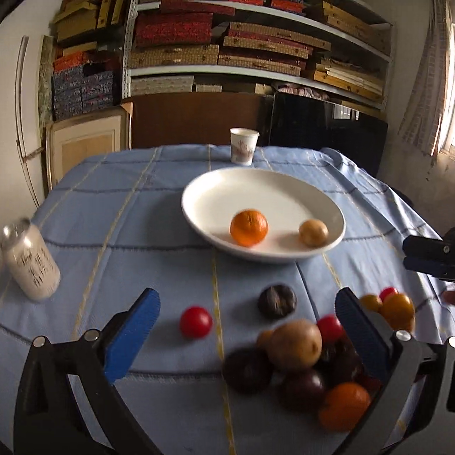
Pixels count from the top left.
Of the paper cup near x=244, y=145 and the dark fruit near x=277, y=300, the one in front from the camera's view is the dark fruit.
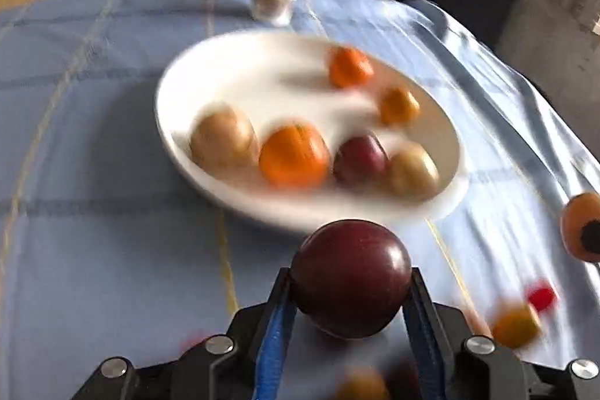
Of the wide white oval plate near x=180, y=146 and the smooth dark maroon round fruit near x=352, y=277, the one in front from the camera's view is the smooth dark maroon round fruit.
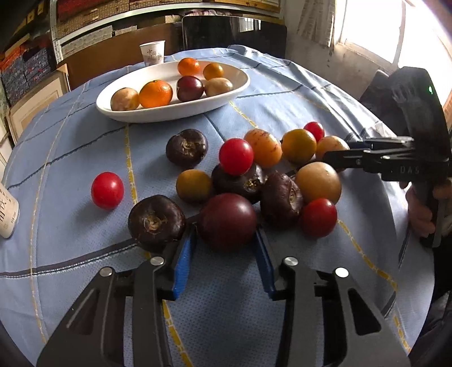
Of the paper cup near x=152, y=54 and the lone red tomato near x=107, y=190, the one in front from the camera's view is the lone red tomato.
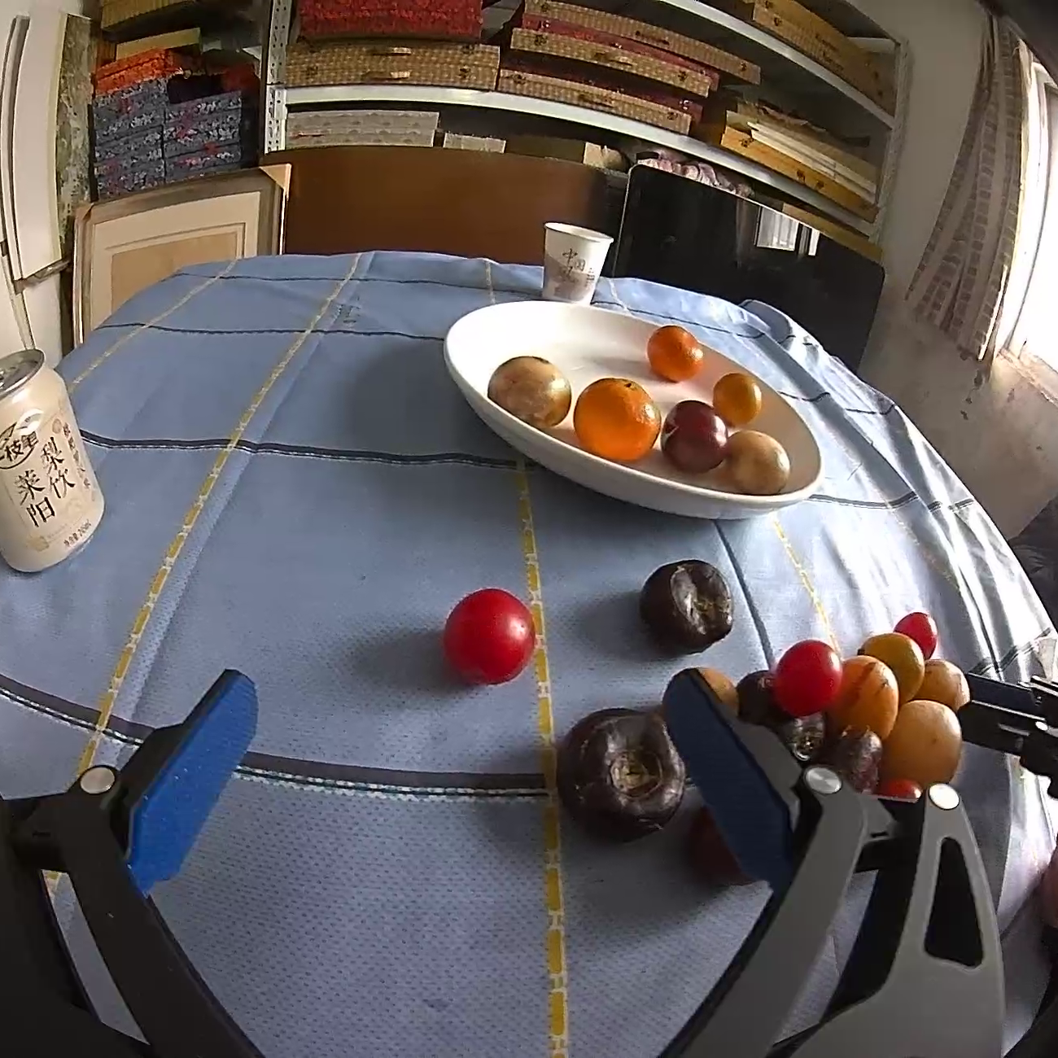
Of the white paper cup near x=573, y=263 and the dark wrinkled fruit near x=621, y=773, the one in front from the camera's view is the dark wrinkled fruit.
